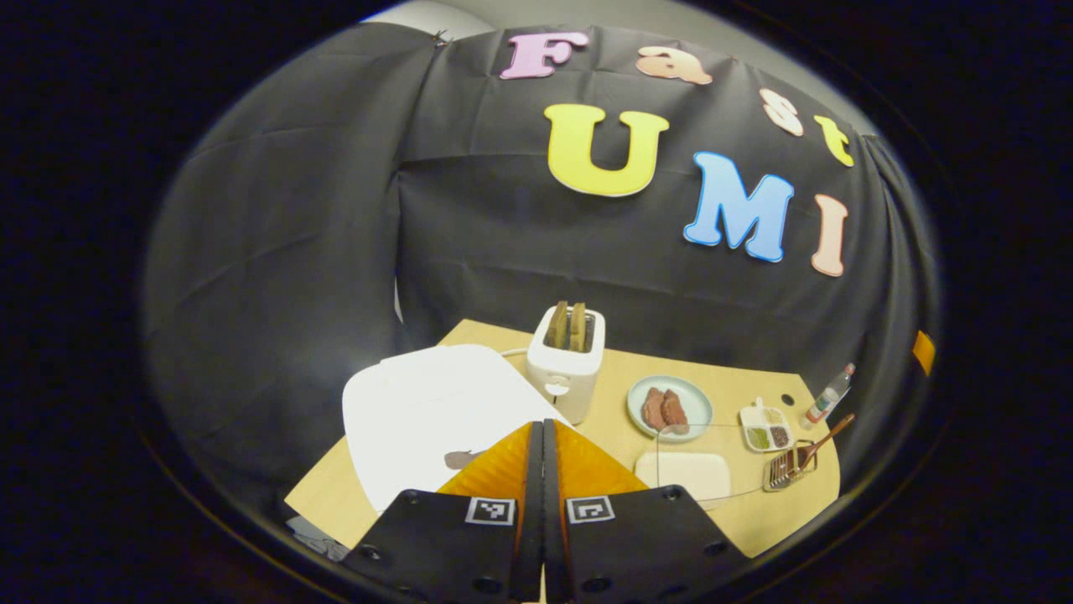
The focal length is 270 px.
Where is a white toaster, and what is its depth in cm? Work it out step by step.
Pixel: (560, 370)
Opposite edges: (528, 352), (598, 371)
Span in pixels = √((598 − 528)² + (371 − 352)²) = 73 px
True span ≈ 13.2 cm
Depth = focal length × true span / span in pixels = 270 × 13.2 / 73 = 48.8 cm
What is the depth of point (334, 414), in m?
0.68
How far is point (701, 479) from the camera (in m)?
0.31
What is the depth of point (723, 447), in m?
0.35
